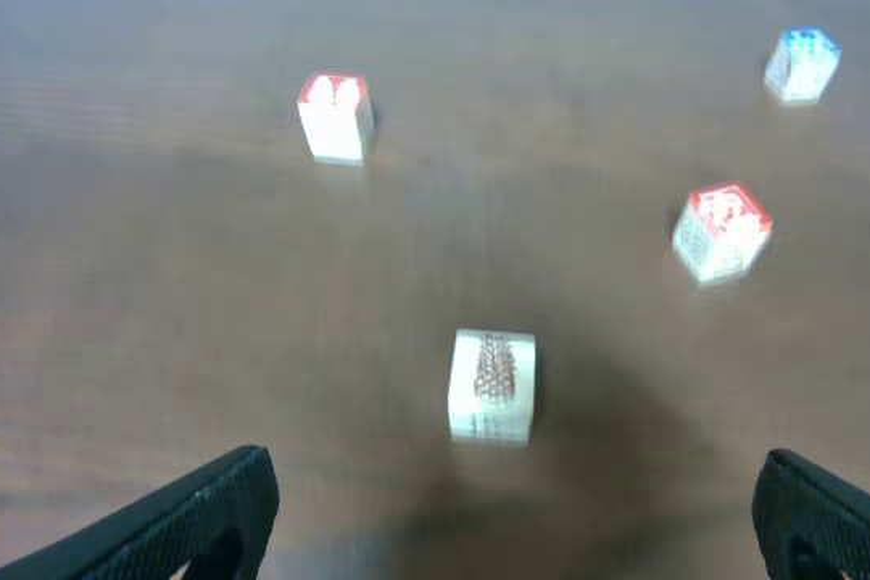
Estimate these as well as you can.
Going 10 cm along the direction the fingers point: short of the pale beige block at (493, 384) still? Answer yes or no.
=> No
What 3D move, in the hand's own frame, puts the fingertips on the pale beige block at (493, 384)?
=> Go 0.6 cm to the left, 4.1 cm down and 8.5 cm forward.
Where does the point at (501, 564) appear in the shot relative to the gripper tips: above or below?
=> The point at (501, 564) appears below the gripper tips in the shot.
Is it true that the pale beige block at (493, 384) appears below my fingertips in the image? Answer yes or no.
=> No.
